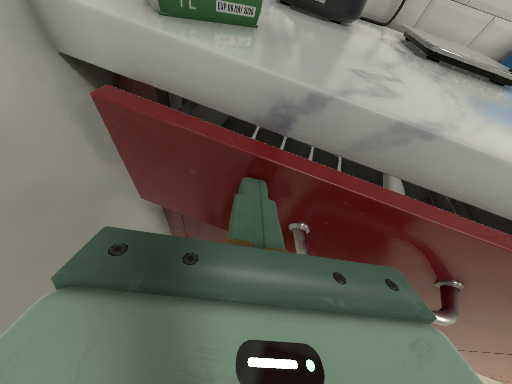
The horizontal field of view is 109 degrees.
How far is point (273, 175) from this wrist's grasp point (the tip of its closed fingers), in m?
0.023

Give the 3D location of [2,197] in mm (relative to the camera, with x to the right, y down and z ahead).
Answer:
(-207, 4, 149)

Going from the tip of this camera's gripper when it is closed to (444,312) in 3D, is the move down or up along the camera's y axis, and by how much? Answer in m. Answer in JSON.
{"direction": "down", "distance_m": 0.109}

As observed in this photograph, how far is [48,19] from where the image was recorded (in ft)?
0.428

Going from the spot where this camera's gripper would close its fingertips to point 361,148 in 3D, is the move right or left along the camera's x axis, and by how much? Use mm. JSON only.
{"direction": "right", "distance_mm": 81}

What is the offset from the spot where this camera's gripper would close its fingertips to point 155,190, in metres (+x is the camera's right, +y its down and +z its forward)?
(-0.114, 0.001, 0.060)

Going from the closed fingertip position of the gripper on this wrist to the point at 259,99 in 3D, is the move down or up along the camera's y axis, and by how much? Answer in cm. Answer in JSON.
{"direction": "up", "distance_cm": 6.3}

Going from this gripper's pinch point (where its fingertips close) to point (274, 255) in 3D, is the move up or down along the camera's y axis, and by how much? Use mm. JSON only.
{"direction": "down", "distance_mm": 25}

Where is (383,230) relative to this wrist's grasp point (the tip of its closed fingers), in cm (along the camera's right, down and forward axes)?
(11.0, 3.5, 0.0)

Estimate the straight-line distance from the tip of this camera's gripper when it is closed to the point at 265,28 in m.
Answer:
0.162

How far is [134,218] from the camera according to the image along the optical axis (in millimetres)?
333

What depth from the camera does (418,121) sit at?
0.120 metres

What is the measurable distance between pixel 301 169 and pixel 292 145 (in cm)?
20.7

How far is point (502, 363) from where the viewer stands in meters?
0.541

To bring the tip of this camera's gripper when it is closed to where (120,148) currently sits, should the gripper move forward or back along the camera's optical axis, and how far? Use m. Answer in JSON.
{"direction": "forward", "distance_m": 0.020}

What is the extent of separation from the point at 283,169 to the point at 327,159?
22.2 cm

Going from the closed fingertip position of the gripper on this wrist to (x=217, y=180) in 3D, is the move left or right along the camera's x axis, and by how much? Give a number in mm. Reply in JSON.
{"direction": "left", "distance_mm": 32}

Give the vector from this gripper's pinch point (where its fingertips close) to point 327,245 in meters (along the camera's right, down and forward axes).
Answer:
(0.080, 0.060, 0.042)

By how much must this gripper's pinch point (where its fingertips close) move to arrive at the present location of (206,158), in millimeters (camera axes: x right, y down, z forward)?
(-37, -25, -4)

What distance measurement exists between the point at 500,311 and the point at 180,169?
362 mm
